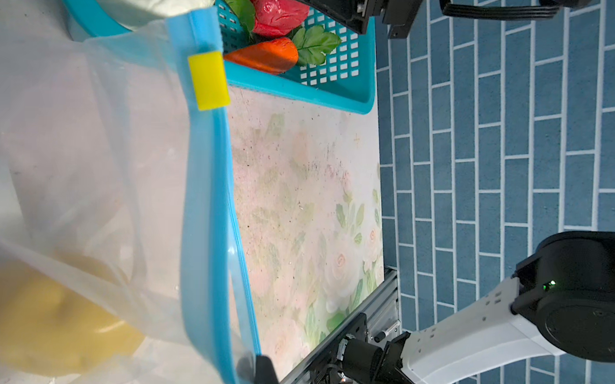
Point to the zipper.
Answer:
(205, 193)

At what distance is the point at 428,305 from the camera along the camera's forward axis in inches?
31.23

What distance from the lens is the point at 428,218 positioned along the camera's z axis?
765 millimetres

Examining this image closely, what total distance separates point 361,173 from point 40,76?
547 millimetres

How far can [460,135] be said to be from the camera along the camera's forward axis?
710mm

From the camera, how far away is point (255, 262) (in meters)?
0.365

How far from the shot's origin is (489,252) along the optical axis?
2.336 ft

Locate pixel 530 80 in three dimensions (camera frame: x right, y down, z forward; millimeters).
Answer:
(399, -191, 640)

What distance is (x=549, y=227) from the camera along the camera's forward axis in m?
0.655

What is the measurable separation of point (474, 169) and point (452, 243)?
0.162 m

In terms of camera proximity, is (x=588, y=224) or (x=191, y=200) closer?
(x=191, y=200)

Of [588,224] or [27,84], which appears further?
[588,224]

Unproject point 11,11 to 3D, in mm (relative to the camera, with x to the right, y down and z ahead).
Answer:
(-195, -113, 165)

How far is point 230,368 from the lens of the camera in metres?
0.074

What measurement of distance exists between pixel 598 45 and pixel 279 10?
57.1 centimetres

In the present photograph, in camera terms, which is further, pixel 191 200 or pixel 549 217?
pixel 549 217

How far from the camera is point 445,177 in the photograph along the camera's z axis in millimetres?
736

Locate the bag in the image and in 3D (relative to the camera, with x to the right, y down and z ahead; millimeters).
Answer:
[47,116], at (-185, -51, 181)

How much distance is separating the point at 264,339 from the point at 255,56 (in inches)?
12.71
